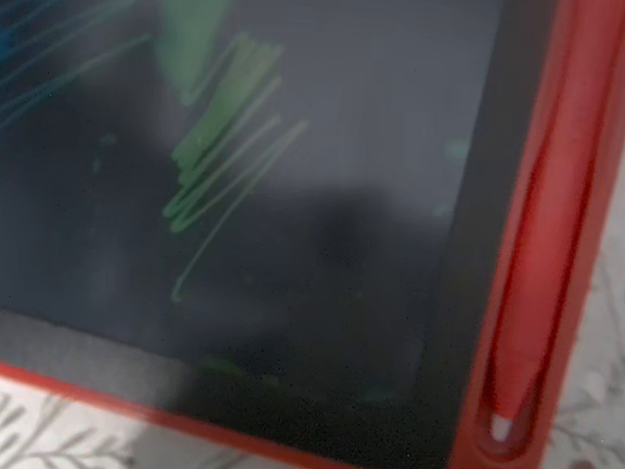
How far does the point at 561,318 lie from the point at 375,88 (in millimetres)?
49

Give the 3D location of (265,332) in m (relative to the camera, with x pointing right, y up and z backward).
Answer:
(-0.009, -0.016, -0.099)

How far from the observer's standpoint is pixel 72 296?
10.1 centimetres

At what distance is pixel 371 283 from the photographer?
0.319 ft

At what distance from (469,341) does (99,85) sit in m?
0.078

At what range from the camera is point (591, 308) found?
0.316 ft

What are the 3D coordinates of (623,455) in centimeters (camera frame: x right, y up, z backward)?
(5.5, -3.6, -9.6)

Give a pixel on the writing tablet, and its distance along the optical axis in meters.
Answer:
(99,186), 0.100 meters

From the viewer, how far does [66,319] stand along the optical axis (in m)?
0.101

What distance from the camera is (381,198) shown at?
0.317 ft

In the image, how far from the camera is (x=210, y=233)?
0.324 ft

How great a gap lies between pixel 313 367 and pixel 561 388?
0.044 metres

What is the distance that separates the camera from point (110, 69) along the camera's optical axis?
98mm

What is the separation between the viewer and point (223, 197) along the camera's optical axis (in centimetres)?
9.8
